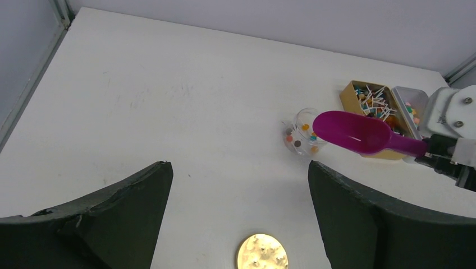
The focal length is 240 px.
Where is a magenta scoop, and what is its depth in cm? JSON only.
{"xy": [356, 131], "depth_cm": 38.0}
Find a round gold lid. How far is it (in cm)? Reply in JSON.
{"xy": [261, 252], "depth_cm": 37.6}
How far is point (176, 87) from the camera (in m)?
0.53
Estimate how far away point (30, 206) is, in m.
0.35
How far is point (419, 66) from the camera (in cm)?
80.8
